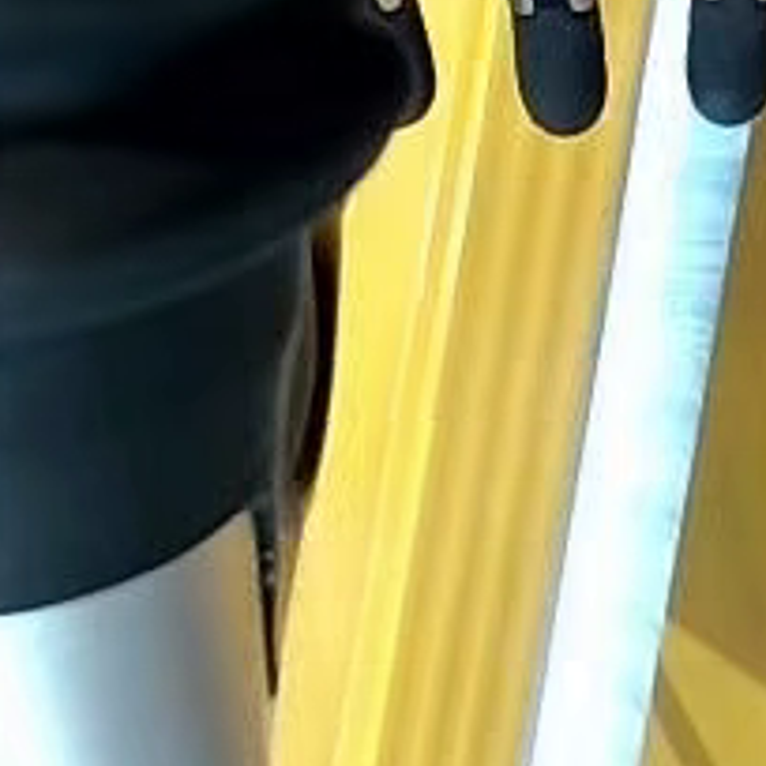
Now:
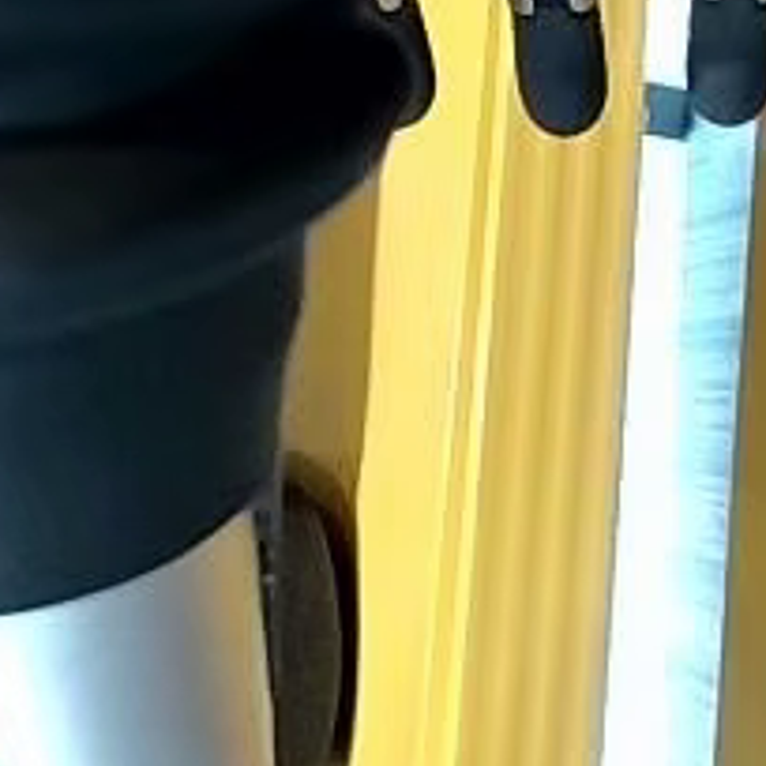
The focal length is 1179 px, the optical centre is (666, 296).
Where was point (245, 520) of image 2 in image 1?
on the gripper
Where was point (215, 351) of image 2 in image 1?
on the gripper
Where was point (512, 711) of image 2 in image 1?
[497, 407]
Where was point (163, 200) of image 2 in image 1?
on the gripper
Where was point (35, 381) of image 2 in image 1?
on the gripper
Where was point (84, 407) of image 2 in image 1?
on the gripper
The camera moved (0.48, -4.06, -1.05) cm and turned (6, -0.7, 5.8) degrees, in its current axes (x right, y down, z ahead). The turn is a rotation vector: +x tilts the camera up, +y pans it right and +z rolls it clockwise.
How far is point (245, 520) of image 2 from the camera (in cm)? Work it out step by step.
In image 1: it moves with the camera, so can't triangulate
Depth by eye ≈ 7.9 cm
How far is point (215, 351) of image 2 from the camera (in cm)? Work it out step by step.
In image 1: it moves with the camera, so can't triangulate
Depth by eye ≈ 6.9 cm
